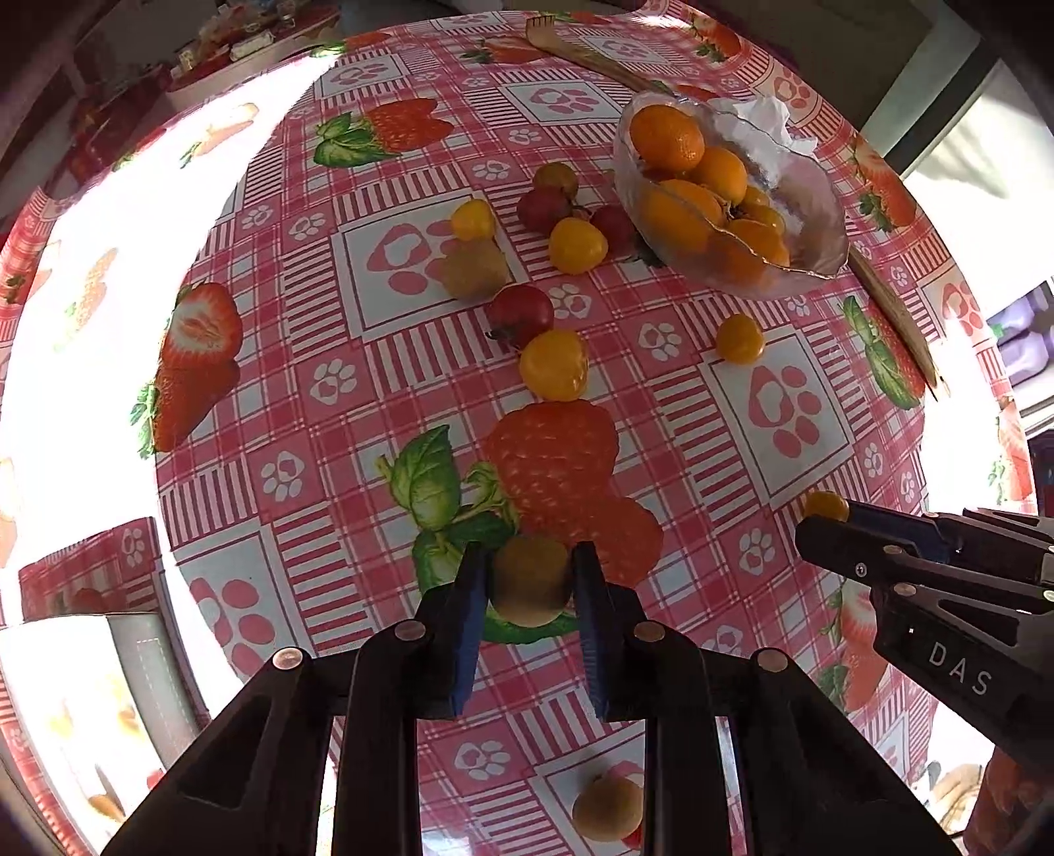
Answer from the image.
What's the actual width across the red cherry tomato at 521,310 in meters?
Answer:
About 0.024 meters.
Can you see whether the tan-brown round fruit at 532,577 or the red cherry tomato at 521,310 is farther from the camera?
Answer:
The red cherry tomato.
